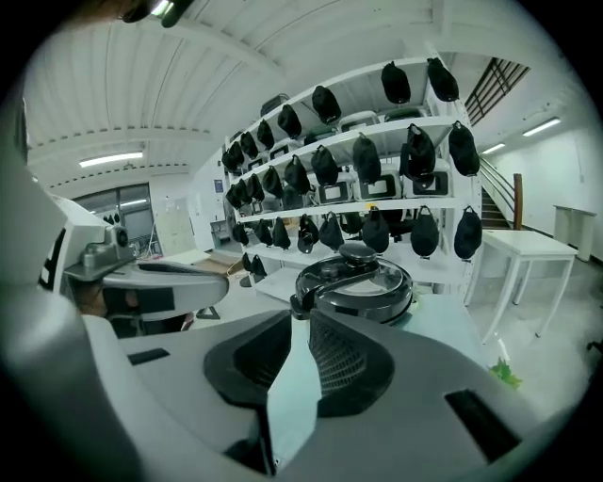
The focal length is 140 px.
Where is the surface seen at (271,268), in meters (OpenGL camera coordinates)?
(-0.408, -0.421, -2.053)

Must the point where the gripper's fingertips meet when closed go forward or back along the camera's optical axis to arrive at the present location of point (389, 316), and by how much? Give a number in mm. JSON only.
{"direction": "forward", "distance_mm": 90}

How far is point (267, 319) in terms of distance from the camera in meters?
0.086

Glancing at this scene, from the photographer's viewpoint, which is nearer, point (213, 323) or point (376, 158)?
point (376, 158)

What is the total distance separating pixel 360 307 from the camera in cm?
19.8

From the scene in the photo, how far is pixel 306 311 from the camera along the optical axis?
0.846ft

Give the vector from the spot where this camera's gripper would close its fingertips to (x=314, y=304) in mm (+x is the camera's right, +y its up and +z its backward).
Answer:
(35, -69, -148)

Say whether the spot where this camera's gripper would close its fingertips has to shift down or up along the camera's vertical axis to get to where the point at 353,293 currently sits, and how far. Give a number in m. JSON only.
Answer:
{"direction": "down", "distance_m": 0.036}

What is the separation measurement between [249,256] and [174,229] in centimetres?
304.0

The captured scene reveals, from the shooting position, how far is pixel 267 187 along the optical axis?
1.048 meters

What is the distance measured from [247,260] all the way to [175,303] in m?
1.585

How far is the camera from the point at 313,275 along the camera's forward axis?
0.292 meters

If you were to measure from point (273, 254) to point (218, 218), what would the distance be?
143.43 inches

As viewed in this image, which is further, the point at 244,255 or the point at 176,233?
the point at 176,233

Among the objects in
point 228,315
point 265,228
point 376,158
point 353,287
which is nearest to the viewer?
point 353,287

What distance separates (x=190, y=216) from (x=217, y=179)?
148.0cm

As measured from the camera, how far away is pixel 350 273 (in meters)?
0.263

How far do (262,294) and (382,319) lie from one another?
1.826 metres

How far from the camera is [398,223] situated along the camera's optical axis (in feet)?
4.677

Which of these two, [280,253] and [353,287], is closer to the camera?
[353,287]

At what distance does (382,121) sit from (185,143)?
3.626 meters

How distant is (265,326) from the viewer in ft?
0.253

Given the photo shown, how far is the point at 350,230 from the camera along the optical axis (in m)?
2.138

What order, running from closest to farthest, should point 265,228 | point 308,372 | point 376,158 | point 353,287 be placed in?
1. point 353,287
2. point 308,372
3. point 376,158
4. point 265,228

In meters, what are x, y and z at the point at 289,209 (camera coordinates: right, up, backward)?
(-0.088, 0.279, -1.264)

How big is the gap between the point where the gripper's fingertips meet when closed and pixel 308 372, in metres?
0.330

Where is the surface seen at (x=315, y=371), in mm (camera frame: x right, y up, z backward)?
(39, -329, -280)
